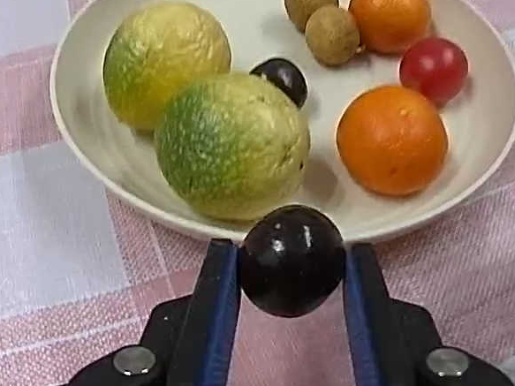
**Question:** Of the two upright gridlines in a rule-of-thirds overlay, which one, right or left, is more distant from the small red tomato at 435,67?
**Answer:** Left

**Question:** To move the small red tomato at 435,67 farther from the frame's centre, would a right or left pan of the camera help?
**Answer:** Left

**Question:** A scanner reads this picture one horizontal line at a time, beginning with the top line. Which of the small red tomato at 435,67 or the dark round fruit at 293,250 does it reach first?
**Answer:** The small red tomato

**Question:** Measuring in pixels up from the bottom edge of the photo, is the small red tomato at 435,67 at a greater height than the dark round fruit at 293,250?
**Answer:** Yes

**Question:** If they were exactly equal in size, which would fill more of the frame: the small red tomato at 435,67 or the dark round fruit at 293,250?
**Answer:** The dark round fruit

